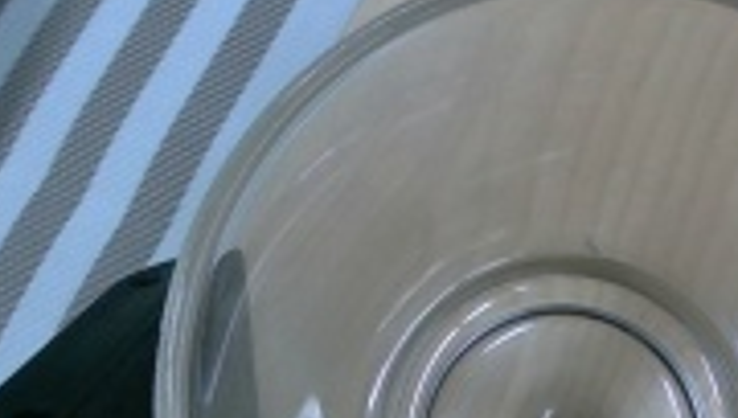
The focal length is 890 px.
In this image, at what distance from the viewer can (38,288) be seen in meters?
0.211

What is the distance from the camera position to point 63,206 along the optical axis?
0.217m

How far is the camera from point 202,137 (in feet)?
0.707

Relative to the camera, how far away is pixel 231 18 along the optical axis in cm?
22.4

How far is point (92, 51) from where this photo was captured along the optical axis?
0.749 ft

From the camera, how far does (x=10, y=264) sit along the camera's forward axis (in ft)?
0.704

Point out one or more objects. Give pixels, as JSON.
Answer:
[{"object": "clear glass", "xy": [604, 383]}]

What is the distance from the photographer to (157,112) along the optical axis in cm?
22.0
